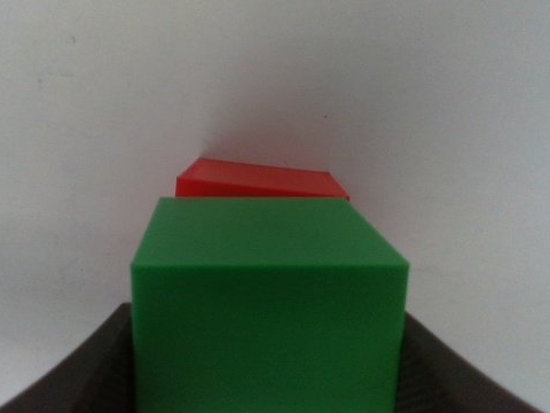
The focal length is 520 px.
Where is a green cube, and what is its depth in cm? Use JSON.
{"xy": [268, 299], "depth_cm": 9.8}
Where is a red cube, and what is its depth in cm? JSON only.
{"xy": [259, 181], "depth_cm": 16.5}
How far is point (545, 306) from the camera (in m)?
0.20
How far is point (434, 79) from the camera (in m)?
0.18
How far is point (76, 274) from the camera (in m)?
0.21
